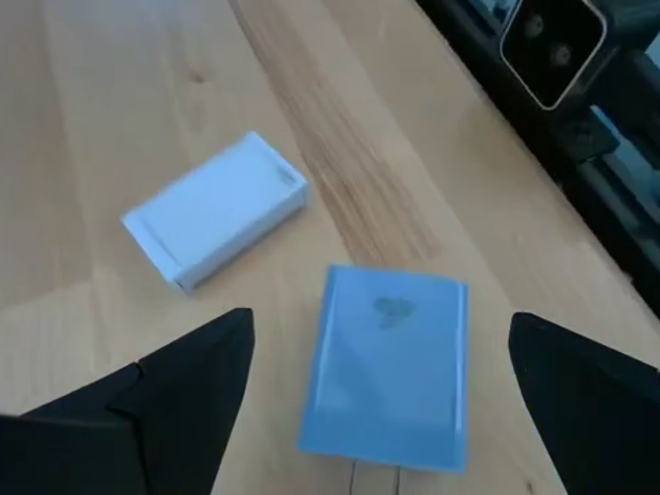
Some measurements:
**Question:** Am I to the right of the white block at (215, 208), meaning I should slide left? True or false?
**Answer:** true

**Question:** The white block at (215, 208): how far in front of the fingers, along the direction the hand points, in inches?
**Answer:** 2.4 inches

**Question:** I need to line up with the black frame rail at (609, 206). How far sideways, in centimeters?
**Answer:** 9.9 centimeters to the right

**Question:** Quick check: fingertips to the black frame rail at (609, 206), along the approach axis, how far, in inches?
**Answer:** 3.1 inches

